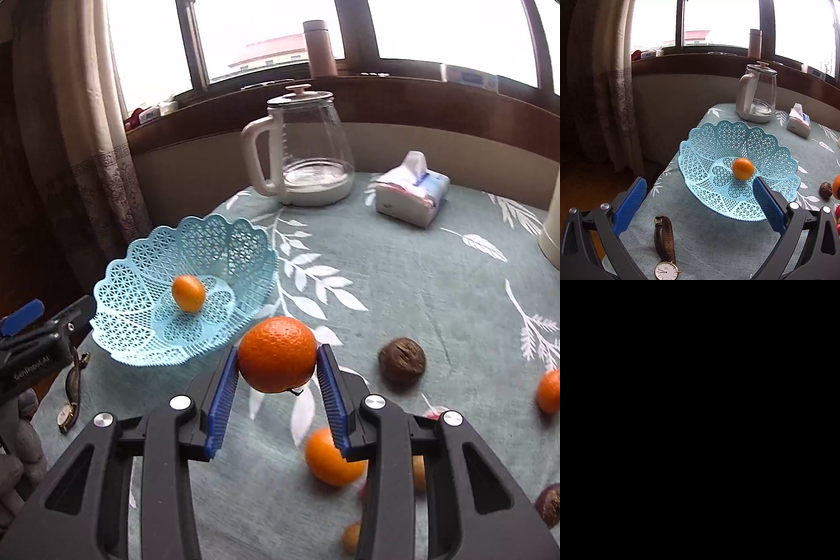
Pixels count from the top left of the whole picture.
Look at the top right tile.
From the camera's viewpoint, the farther of the spot at (643, 218) and the spot at (724, 253) is the spot at (643, 218).
The distance separating the spot at (724, 253) and the spot at (612, 171) is roughly 1331 millimeters.
The distance between the lens and the spot at (683, 27) is 611 millimeters.
The wristwatch seen at (665, 243) sits 123 millimeters from the camera.
From the lens, the spot at (636, 235) is about 135 millimeters away.
In the depth comparison of the spot at (720, 53) and the spot at (612, 171), the closer one is the spot at (720, 53).
The camera sees the spot at (604, 180) at a depth of 987 millimeters.
